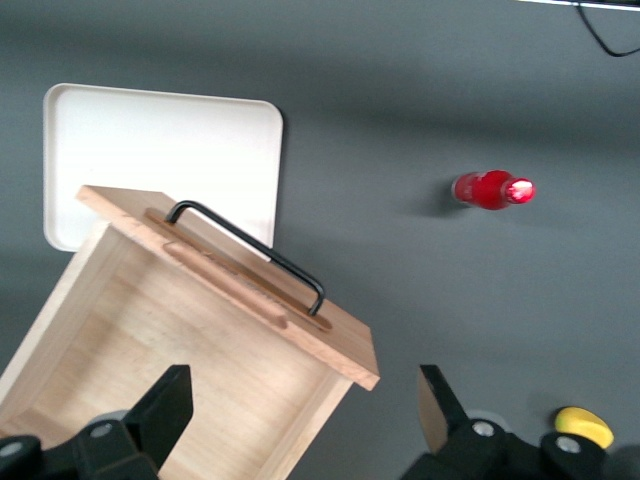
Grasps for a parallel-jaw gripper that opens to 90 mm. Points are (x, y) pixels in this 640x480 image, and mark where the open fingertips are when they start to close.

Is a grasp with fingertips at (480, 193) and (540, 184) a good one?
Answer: Yes

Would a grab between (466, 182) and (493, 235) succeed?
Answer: No

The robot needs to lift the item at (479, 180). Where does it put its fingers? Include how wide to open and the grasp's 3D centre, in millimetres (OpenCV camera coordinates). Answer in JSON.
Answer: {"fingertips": [[504, 213], [506, 166]], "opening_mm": 53, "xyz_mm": [209, -58, 444]}

